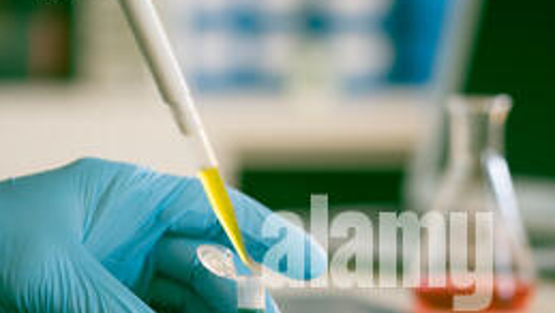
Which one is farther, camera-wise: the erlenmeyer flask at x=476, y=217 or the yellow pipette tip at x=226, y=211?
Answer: the erlenmeyer flask
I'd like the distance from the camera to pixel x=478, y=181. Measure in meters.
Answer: 0.953 meters
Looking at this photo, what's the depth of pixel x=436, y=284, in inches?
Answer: 37.4 inches
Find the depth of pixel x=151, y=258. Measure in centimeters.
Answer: 77.2 centimeters
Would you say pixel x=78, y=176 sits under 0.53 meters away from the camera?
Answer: no
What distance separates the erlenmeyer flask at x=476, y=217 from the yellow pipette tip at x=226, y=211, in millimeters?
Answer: 270 millimeters
